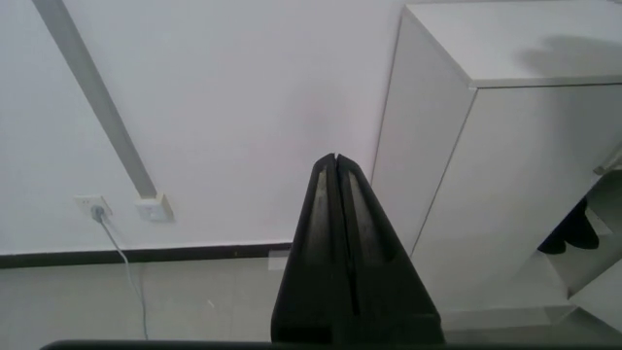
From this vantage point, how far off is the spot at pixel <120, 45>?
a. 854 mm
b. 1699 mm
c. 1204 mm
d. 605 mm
d
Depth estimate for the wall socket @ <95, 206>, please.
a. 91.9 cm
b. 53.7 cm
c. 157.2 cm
a
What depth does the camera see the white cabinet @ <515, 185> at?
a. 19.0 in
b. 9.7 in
a
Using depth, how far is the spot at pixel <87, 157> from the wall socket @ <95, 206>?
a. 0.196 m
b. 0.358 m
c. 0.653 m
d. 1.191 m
a
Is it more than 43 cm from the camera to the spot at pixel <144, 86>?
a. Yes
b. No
a
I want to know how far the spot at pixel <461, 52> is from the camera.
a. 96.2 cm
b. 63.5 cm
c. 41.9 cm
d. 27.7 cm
c
